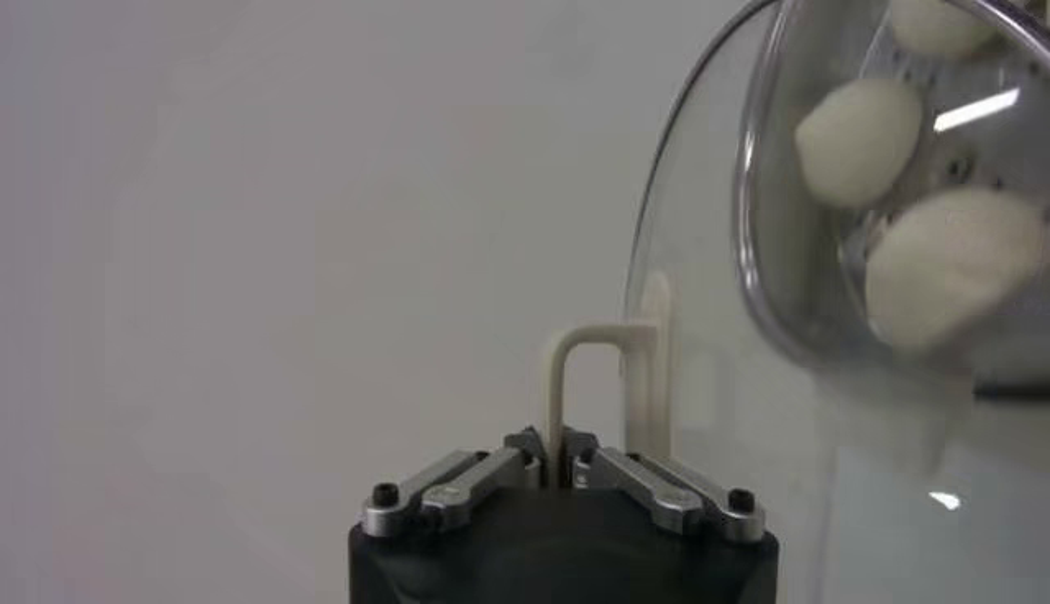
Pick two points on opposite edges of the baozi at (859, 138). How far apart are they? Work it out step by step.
Actual size: about 6.4 cm
Edge pixels: (822, 101), (898, 177)
Apparent size = sqrt((898 - 822)^2 + (177 - 101)^2) = 107 px
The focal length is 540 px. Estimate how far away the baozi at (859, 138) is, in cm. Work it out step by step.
Depth = focal length * actual size / apparent size = 540 * 6.4 / 107 = 32.3 cm
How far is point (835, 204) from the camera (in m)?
0.337
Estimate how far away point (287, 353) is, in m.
0.535
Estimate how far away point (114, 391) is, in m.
0.530
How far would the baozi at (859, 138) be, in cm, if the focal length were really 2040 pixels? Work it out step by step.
Depth = focal length * actual size / apparent size = 2040 * 6.4 / 107 = 122.0 cm
